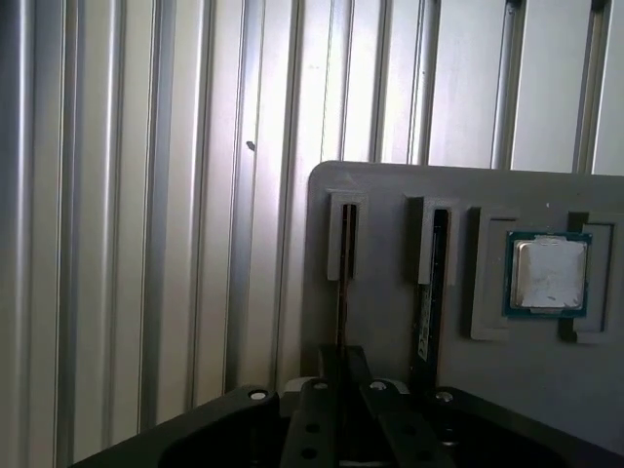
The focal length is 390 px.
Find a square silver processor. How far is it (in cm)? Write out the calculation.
Pixel: (549, 262)
Opposite edges: (546, 311), (551, 236)
Size in pixels = √((551 − 546)² + (311 − 236)²) = 75 px
Real size ≈ 3.2 cm
Depth = focal length × real size ÷ size in pixels = 390 × 3.2 ÷ 75 = 16.6 cm
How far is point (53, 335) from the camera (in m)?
0.177
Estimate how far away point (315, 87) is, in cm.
17.4
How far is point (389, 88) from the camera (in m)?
0.174
